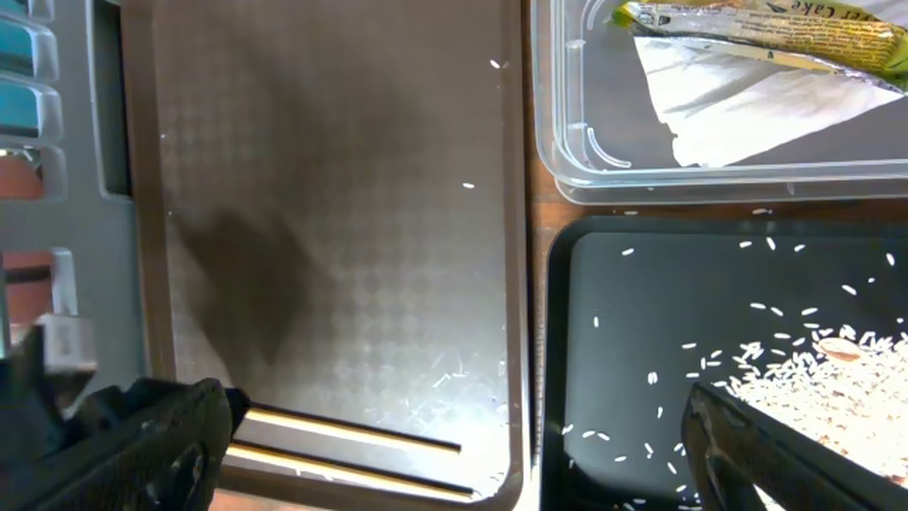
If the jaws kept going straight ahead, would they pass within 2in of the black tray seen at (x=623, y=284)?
no
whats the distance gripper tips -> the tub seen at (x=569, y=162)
0.205m
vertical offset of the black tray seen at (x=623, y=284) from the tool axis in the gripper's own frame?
0.055m down
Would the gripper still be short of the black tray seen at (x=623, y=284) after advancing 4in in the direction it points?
yes
